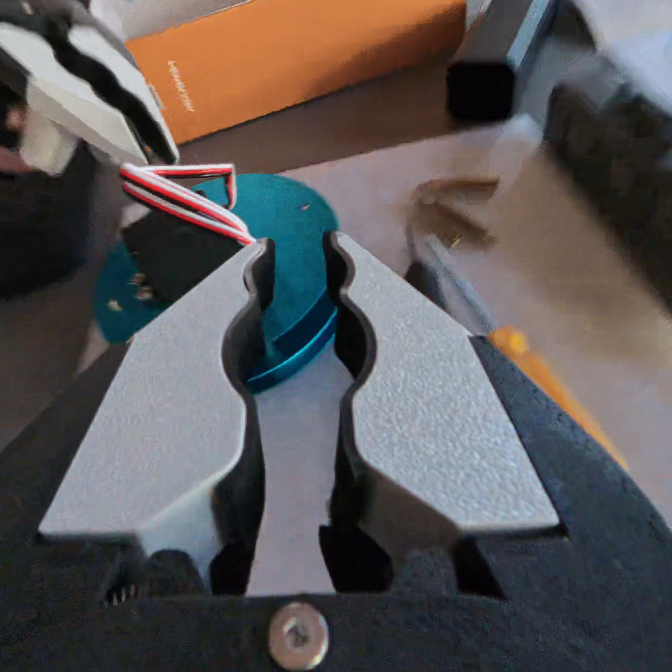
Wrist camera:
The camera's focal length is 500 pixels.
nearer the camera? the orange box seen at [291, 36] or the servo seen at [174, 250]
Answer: The servo
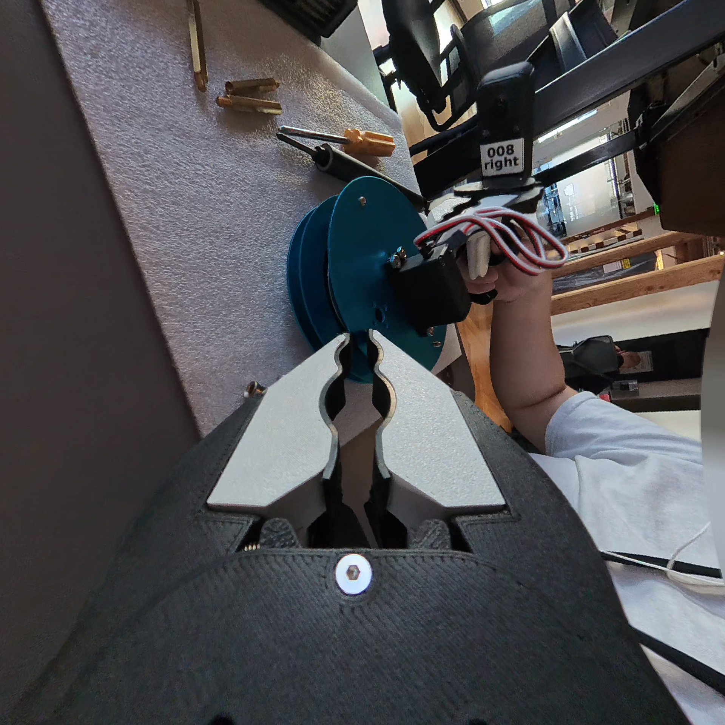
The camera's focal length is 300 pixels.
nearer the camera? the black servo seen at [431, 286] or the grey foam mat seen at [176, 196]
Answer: The grey foam mat
